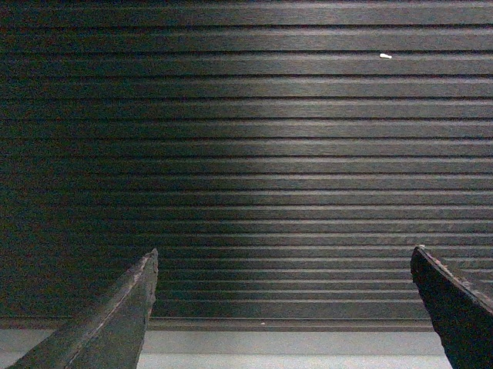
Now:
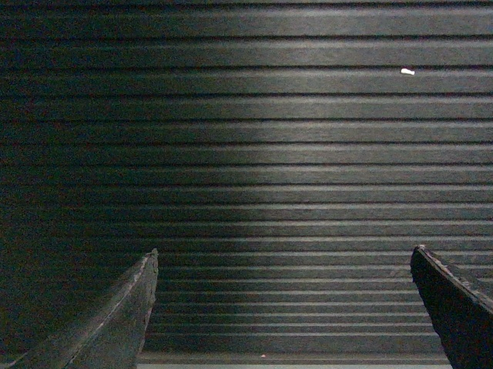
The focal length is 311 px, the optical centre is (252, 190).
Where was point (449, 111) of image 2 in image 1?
[424, 91]
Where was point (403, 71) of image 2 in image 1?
[382, 55]
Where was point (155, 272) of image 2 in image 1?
on the gripper
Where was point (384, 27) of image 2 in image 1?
[364, 17]
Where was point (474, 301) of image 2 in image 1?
on the gripper
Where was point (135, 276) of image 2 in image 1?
on the gripper
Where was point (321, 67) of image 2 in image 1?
[312, 52]
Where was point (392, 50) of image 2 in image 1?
[372, 37]
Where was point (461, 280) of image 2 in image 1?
on the gripper
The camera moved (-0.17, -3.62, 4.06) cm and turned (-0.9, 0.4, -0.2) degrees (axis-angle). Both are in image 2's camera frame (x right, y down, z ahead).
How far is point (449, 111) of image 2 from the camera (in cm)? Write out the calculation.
Match in image 1: (424, 91)
Lens distortion: small
Corrected for the turn = (424, 91) rotated by (0.9, -0.4, 0.2) degrees = (422, 87)
Shift in x = 422 - 449 = -27 px
Pixels from centre = 422 - 252 = 170 px
Depth = (focal length × move right - pixels from centre × move ahead) / shift = (311 × (-0.17) - 170 × 4.06) / (-27) = (-52.87 - 690.2) / (-27) = -743.07 / (-27) = 27.5 cm
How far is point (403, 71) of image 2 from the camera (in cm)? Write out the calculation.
Match in image 1: (382, 55)
Lens distortion: small
Corrected for the turn = (382, 55) rotated by (0.9, -0.4, 0.2) degrees = (381, 50)
Shift in x = 381 - 403 = -22 px
Pixels from centre = 381 - 252 = 129 px
Depth = (focal length × move right - pixels from centre × move ahead) / shift = (311 × (-0.17) - 129 × 4.06) / (-22) = (-52.87 - 523.74) / (-22) = -576.61 / (-22) = 26.2 cm
